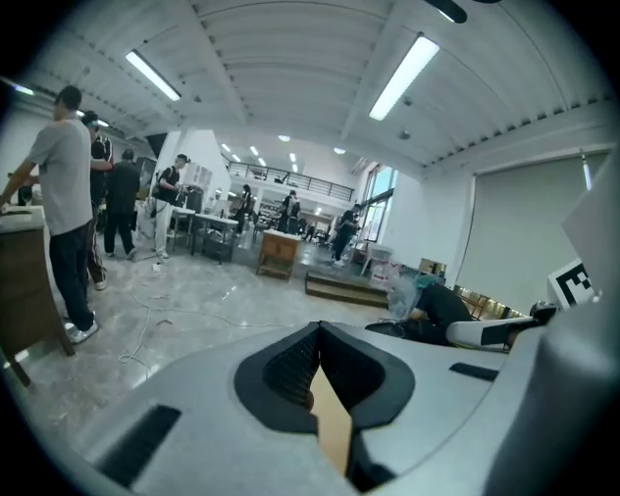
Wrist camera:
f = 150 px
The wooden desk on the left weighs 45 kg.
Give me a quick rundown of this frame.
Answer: A fisheye view over a pale gripper with black jaws, looking out at a big white room where several people stand around desks and tables.
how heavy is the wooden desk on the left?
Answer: 45 kg
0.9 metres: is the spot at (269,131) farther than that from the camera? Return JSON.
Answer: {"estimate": true}
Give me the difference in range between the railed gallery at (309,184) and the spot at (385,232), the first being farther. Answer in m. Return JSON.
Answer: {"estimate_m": 1.21}
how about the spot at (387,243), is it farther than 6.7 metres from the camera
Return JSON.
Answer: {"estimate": false}
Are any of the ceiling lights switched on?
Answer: Yes, several of the ceiling lights are on.
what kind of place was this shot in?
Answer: Large indoor workshop-like hall
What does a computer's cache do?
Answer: It keeps frequently used data close at hand so it can be fetched faster.
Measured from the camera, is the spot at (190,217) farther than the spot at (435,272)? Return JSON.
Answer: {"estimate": true}
